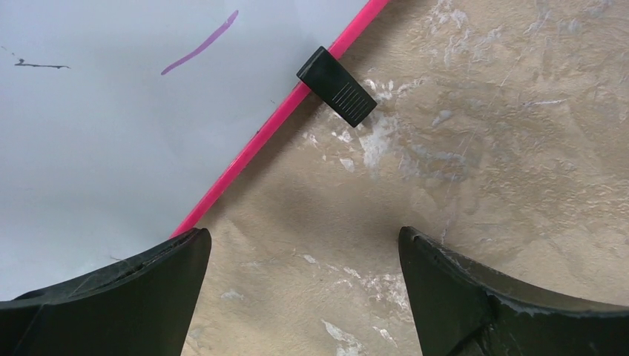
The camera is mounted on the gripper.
(1) Is the point at <257, 107> less than 90 millimeters from the camera?
Solution: No.
(2) How far is it from the point at <257, 107> over to the point at <397, 64> in millimetres? Number only.
Solution: 67
(3) How much farther away does the point at <503, 17> sit than the point at <50, 292> in millimetres? Number only.
Solution: 55
(4) Checking: how far is the point at <472, 29> from my camera right now in millimetres? Number only.
Solution: 131
